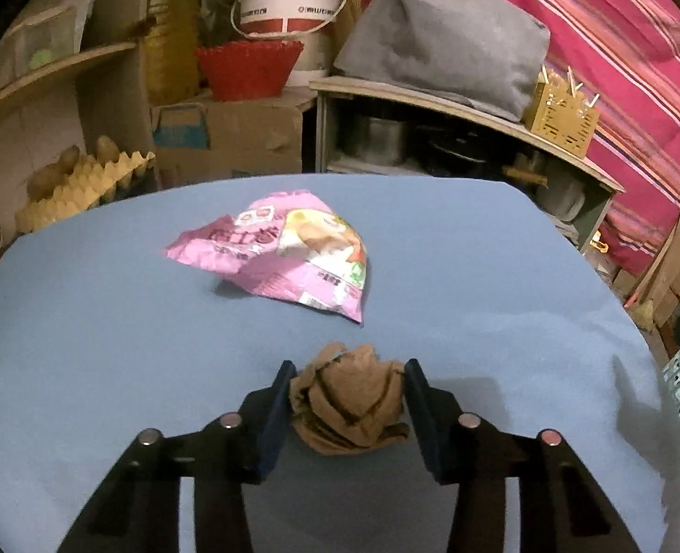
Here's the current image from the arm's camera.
Measured in 3D, the distance from the brown wad near <348, 405> to the table near <488, 274> is 6.3 inches.
Measured in 3D, the distance from point <532, 90> to point <521, 183> is 11.6 inches.
Measured in 3D, the distance from point <470, 182> to point <546, 135> is 15.5 inches.
Measured in 3D, the distance from point <144, 404> to point <285, 493> is 3.3 inches.
From where the picture was taken, the brown wad near <348, 405> is about 3.9 inches away.
The range from the camera to point <521, 183> is 26.8 inches.
The depth of the table near <488, 274> is 8.0 inches.
From the viewpoint of this photo, point <532, 90> is 17.8 inches away.
